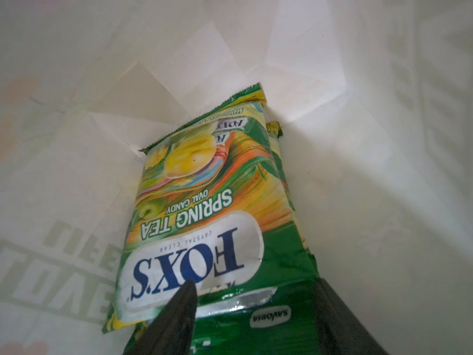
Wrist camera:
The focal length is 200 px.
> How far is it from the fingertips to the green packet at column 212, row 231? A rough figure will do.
0.04 m
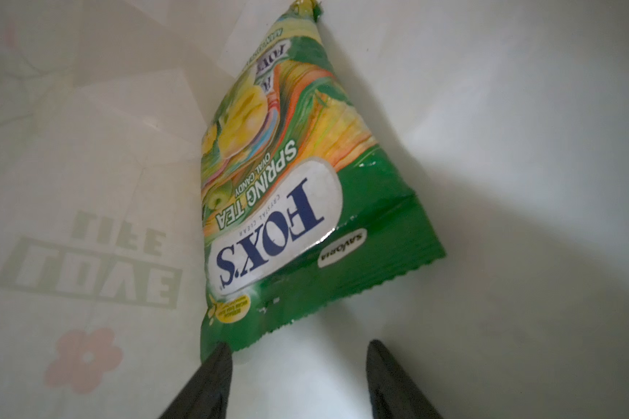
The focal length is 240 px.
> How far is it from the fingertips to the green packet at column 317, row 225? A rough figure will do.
0.05 m
